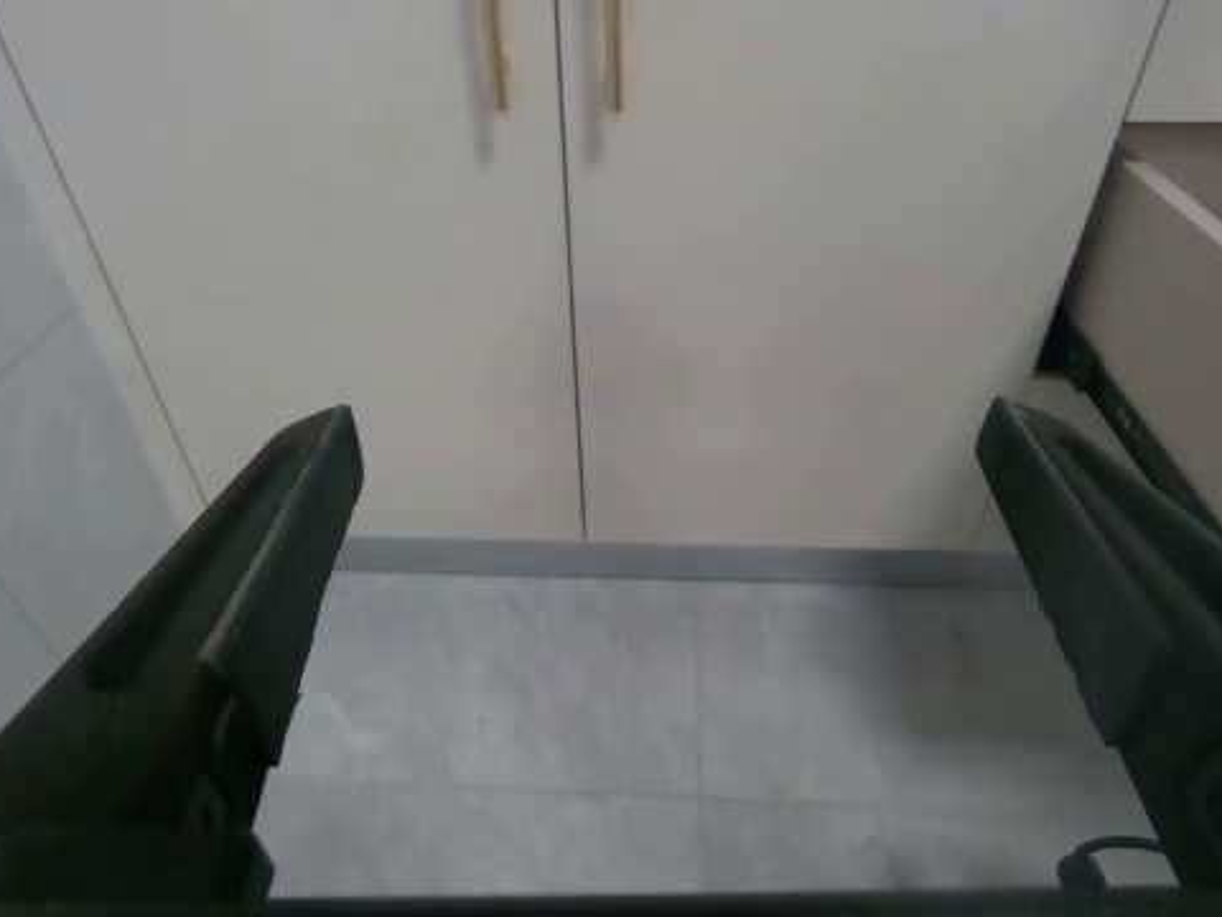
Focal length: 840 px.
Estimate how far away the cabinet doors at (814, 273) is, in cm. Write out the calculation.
Actual span ≈ 38.7 cm
Edges: (574, 273), (1062, 273)
Span in the image = 1062 - 574 = 488 px
Depth = focal length * actual span / span in the image = 840 * 38.7 / 488 = 66.6 cm
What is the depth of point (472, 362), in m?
0.73
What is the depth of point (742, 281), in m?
0.67
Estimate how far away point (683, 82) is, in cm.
57.5
